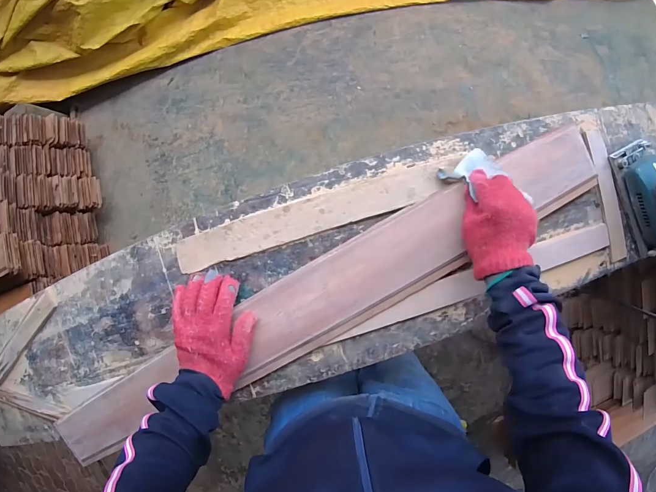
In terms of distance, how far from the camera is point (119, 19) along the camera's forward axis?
3.380 feet

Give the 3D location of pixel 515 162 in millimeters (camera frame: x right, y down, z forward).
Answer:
(249, -117, 455)

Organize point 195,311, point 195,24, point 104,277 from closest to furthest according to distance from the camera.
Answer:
point 195,311, point 104,277, point 195,24

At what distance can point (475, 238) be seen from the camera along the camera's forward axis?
412 millimetres

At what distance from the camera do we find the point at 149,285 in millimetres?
500

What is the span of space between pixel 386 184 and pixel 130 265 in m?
0.38

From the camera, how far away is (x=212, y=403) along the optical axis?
41.8cm

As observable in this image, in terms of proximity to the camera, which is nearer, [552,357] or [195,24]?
[552,357]

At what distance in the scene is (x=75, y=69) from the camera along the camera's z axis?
3.655ft

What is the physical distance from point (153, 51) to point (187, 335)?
1132mm

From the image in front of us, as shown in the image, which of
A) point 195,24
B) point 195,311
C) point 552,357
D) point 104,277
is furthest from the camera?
point 195,24

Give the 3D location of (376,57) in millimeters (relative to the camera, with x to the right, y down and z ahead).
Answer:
(147, -651, 1175)

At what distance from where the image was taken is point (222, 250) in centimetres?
48.8

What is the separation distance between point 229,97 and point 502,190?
1.06m

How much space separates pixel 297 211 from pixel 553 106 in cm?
121.1

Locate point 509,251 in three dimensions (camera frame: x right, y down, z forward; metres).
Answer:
(0.204, 0.004, 0.392)

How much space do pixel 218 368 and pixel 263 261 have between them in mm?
151

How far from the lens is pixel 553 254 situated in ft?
1.56

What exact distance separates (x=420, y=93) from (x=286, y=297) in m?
0.98

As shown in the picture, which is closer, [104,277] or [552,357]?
[552,357]

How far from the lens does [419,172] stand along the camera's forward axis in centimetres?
47.7

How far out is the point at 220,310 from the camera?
1.499 feet

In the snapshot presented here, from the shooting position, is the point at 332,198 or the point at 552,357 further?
the point at 332,198
